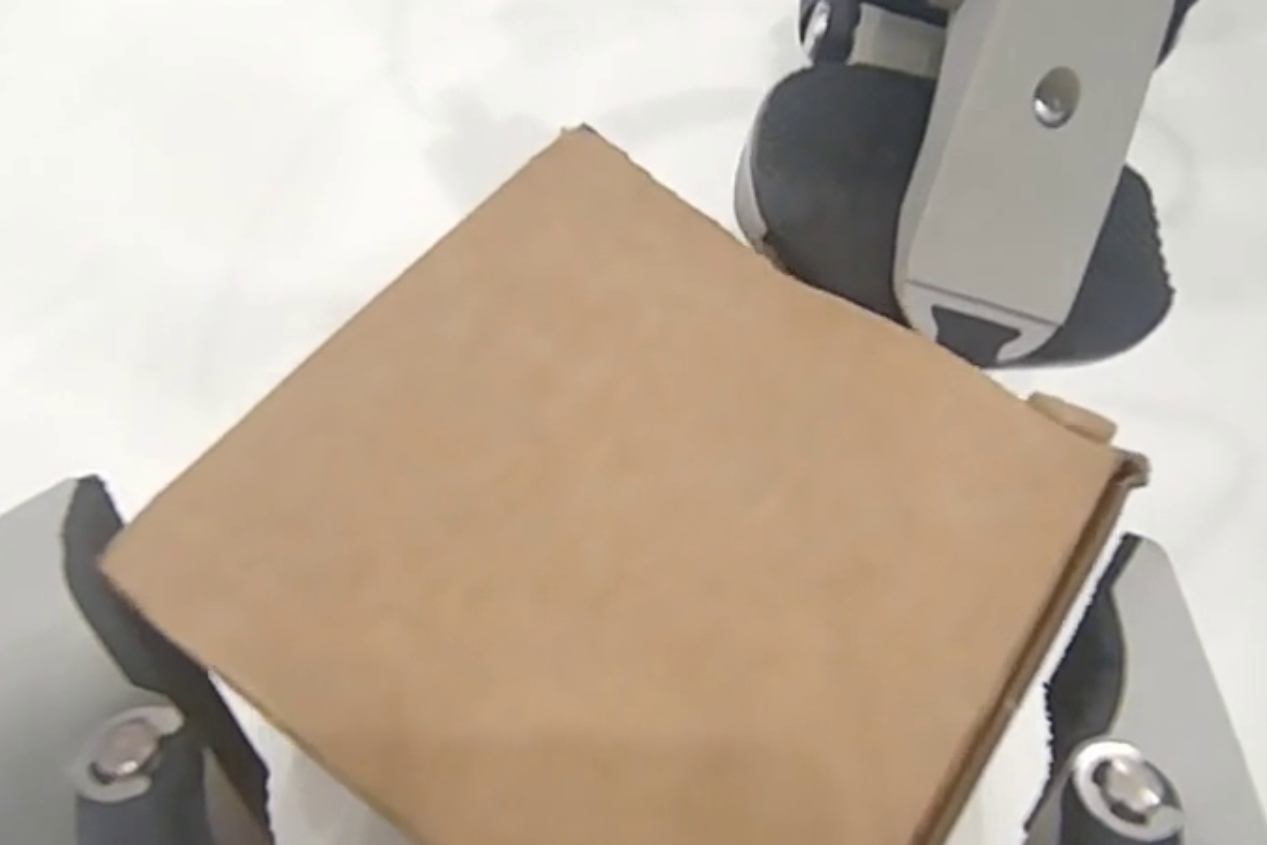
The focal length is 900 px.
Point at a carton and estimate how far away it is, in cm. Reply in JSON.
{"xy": [630, 662], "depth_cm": 8.7}
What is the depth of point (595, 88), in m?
0.252
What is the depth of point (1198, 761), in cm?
8.7
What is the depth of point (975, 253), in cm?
9.8
